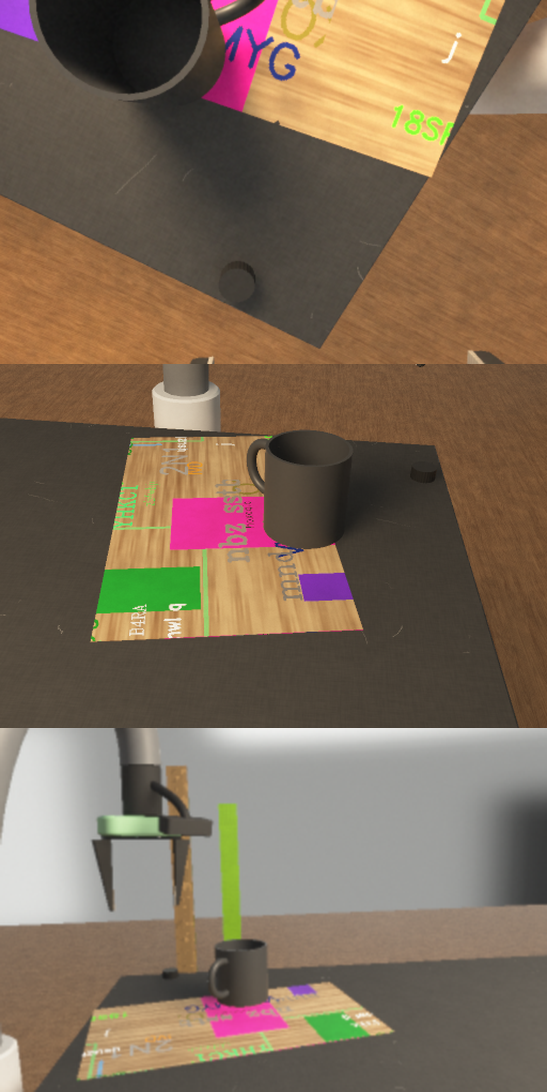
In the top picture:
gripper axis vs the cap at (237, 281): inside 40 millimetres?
no

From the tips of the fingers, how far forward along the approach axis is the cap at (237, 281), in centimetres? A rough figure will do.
Still 12 centimetres.

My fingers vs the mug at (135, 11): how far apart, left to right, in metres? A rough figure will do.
About 0.11 metres left, I think.

